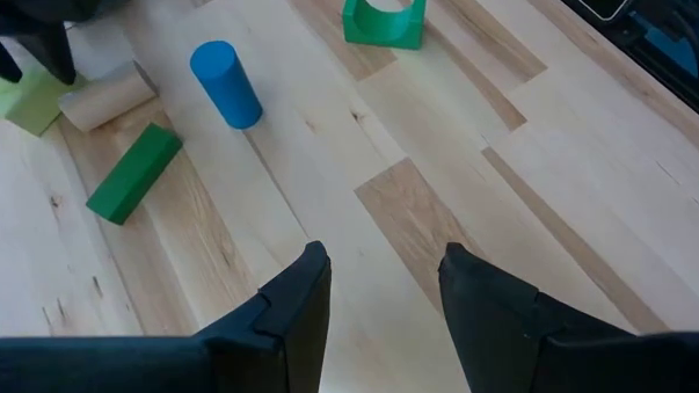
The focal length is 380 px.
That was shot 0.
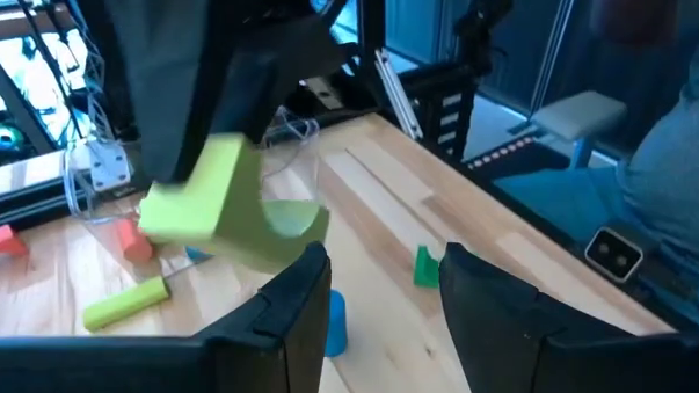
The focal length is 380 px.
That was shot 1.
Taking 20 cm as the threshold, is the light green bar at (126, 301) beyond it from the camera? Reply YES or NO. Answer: YES
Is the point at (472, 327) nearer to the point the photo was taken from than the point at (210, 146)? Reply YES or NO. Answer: YES
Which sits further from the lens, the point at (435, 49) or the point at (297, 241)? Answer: The point at (435, 49)
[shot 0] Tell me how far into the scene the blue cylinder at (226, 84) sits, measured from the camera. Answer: 23.7 cm
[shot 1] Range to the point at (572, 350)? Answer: 5.1 cm
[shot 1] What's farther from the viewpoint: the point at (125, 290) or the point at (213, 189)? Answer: The point at (125, 290)
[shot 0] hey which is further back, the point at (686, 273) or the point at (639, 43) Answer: The point at (639, 43)
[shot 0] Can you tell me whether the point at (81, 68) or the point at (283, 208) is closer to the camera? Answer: The point at (283, 208)
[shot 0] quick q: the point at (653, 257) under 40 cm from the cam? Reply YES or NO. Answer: YES
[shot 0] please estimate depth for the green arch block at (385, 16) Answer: 29.8 cm
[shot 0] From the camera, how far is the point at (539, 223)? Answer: 24.2 cm
